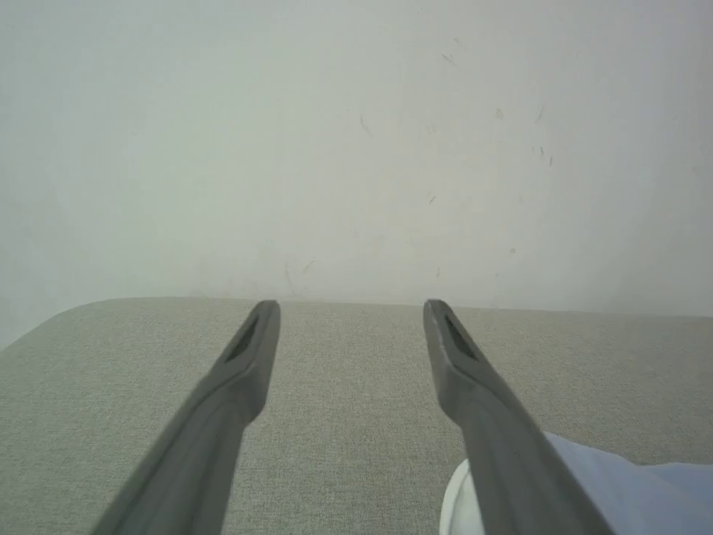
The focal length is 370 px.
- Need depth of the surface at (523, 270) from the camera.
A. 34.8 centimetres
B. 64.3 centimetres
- B.
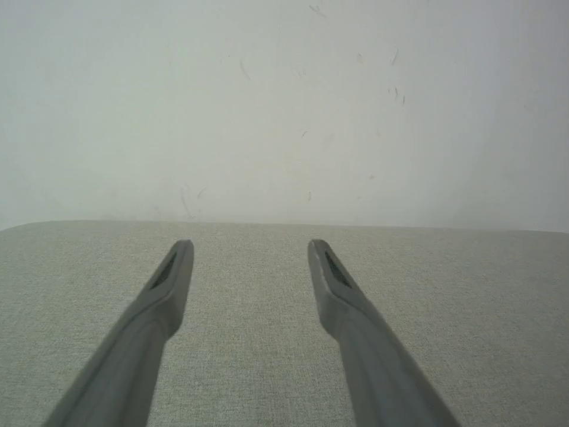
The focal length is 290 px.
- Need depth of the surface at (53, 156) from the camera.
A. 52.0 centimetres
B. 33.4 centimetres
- A.
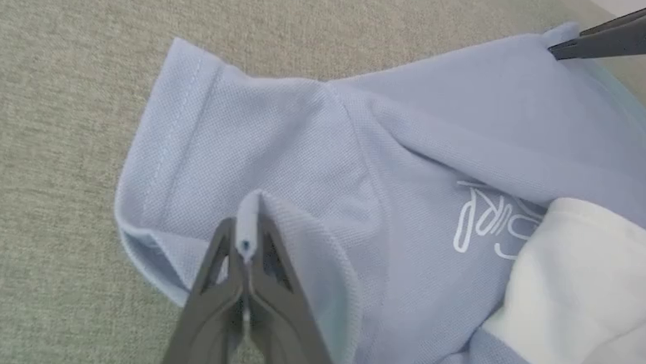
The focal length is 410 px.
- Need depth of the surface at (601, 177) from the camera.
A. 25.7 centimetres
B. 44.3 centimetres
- A.
